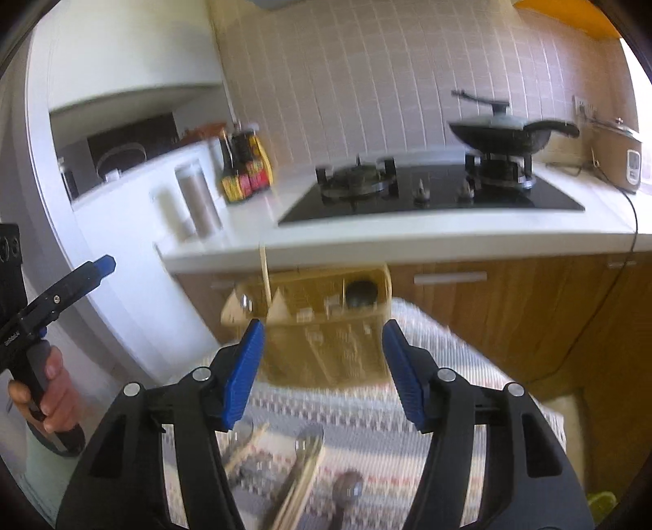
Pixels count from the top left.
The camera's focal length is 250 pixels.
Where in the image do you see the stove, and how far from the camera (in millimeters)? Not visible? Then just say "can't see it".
<428, 195>, 473 millimeters
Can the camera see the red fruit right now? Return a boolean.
false
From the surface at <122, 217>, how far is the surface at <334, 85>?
Just about 804 millimeters.
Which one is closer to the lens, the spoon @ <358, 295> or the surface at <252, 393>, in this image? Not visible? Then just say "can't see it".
The nearer one is the spoon @ <358, 295>.
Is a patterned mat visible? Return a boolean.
true
